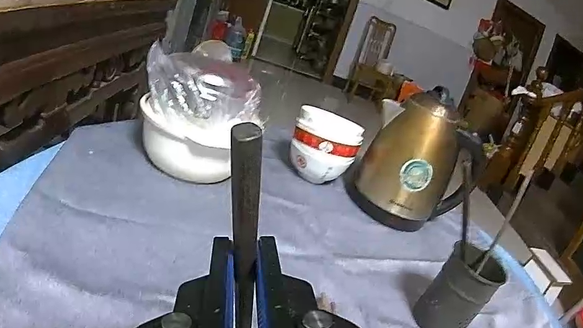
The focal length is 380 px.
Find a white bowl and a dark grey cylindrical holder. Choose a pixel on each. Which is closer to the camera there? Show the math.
White bowl: at (319, 167), depth ≈ 61.3 cm
Dark grey cylindrical holder: at (456, 296), depth ≈ 34.5 cm
Comparison: 34.5 < 61.3
Closer to the camera: dark grey cylindrical holder
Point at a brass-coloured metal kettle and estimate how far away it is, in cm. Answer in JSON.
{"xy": [401, 175], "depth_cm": 55.5}
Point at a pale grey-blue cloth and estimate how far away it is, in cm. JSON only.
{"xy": [95, 254], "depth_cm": 35.5}
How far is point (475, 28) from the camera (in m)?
4.177
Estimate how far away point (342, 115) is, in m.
3.571
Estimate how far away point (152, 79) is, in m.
0.501
